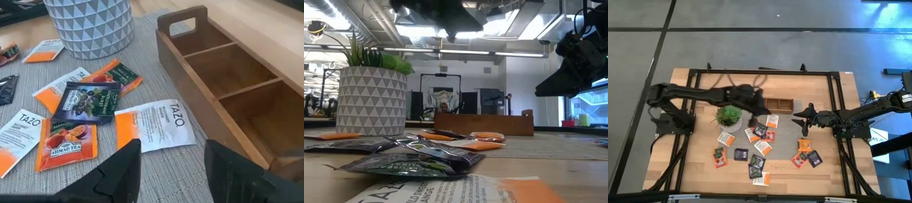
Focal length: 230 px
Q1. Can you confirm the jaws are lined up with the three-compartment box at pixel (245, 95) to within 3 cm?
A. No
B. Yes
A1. A

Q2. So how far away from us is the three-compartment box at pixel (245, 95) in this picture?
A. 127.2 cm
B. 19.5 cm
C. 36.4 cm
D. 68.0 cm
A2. B

